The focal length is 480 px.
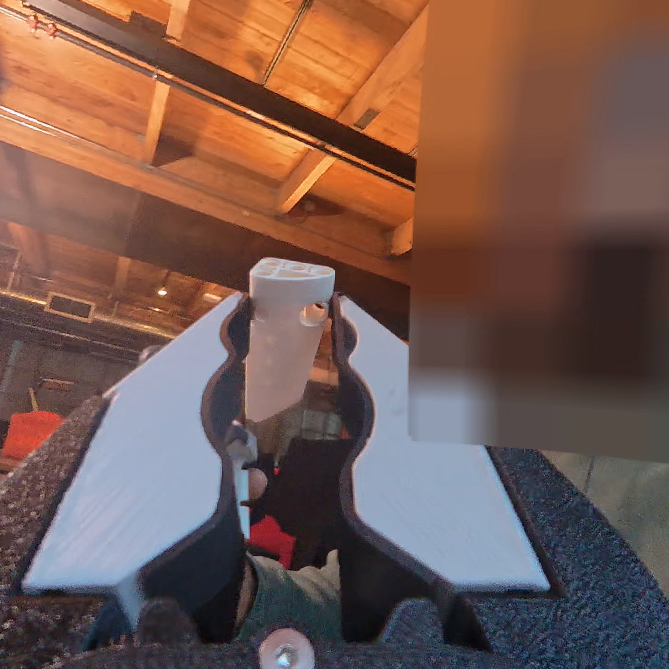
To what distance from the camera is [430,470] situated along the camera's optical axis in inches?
3.19

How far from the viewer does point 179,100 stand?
144.09 inches

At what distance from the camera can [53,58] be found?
337.5 centimetres

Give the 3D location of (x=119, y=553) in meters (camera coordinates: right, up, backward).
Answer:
(-0.030, -0.030, -0.063)

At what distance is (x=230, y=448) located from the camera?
0.26m

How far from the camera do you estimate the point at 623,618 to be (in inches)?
2.42

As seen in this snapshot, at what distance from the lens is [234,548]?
73 millimetres

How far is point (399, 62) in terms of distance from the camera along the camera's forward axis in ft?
9.48

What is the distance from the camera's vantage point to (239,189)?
4462 mm

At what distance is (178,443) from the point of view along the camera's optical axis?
0.270 ft
